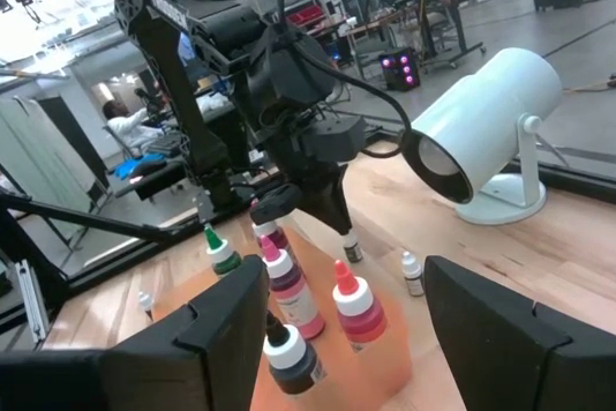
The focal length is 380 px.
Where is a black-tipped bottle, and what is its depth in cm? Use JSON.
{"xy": [295, 368], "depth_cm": 25.2}
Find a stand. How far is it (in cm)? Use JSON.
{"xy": [509, 199], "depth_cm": 44.1}
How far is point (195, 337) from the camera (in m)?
0.061
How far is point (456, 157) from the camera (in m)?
0.366
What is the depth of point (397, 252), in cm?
45.9
